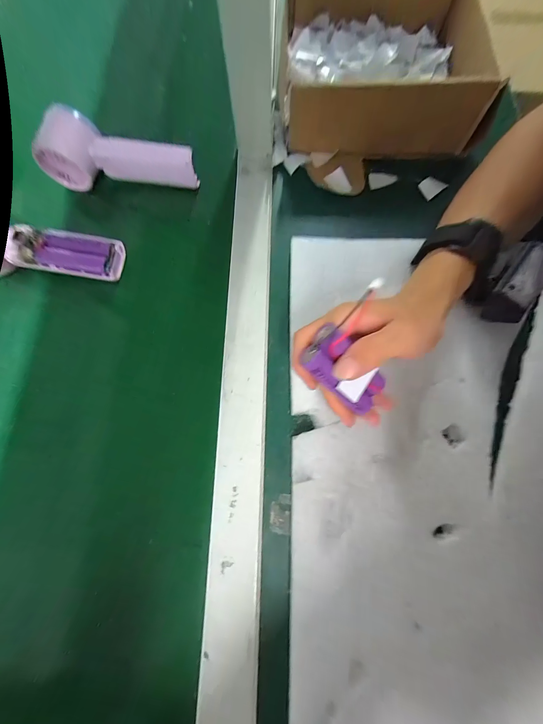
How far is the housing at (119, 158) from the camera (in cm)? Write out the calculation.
Edge pixels: (35, 136), (197, 189)
True size ~ 18.6 cm
Size in pixels = sqrt((197 - 35)**2 + (189 - 136)**2) = 170 px
Focal length ~ 280 px
Distance from the camera = focal length * true size / size in pixels = 280 * 18.6 / 170 = 30.6 cm
